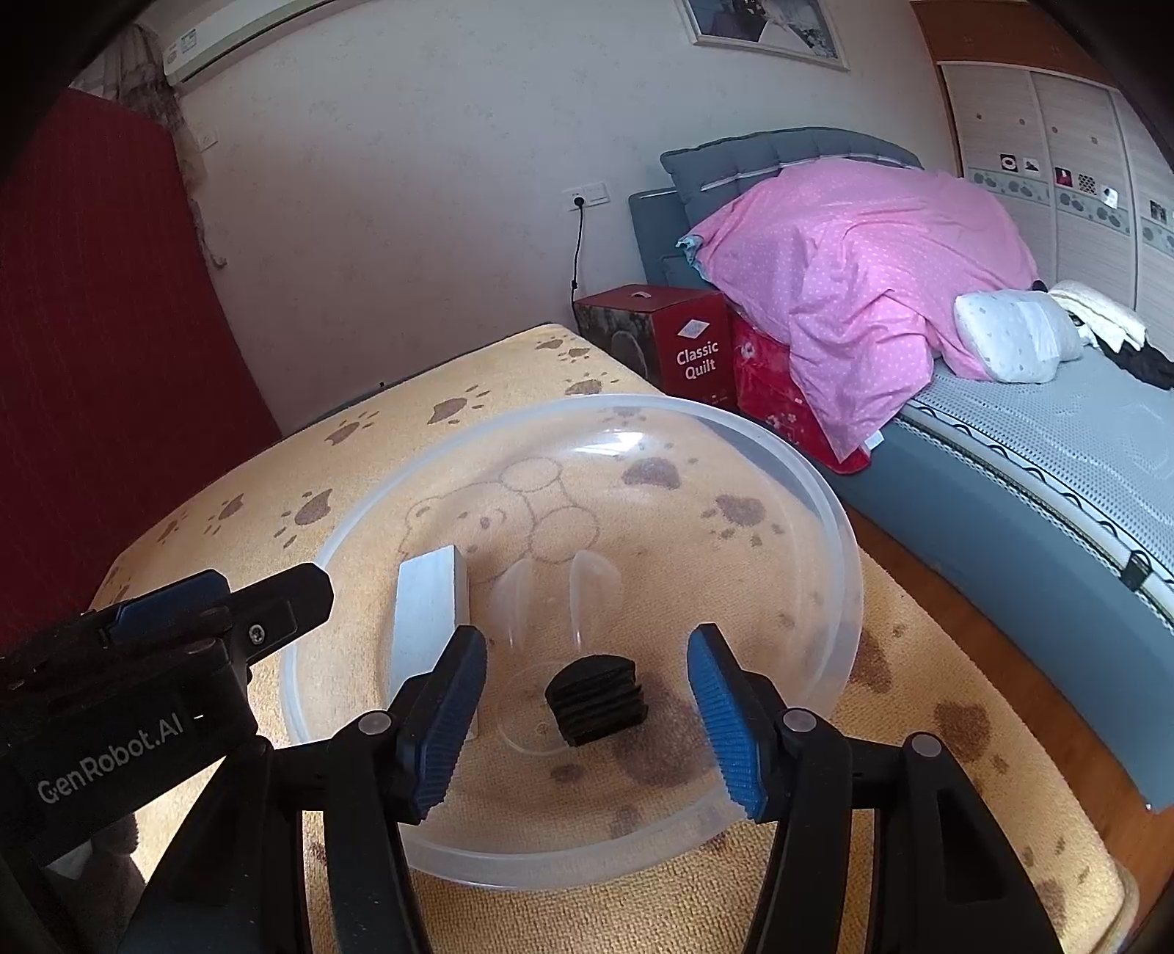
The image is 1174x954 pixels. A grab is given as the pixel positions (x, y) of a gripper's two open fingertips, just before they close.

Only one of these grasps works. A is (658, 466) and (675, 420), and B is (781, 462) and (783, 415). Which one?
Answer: A

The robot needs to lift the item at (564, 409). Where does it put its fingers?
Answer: [[742, 520], [871, 533]]

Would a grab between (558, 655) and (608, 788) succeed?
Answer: Yes

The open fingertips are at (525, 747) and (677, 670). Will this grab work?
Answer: Yes

